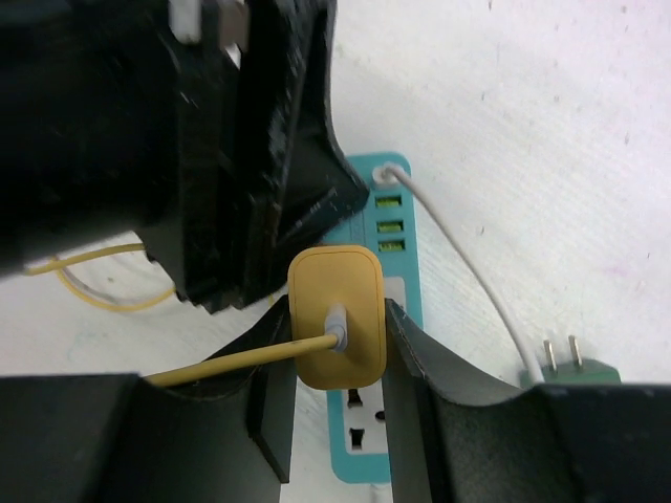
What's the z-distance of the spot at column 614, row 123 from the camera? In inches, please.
8.8in
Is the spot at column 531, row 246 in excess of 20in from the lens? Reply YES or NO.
NO
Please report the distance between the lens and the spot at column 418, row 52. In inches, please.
9.1in
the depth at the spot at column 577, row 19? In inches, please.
8.9in
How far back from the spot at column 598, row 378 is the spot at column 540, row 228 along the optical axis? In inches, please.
1.2in
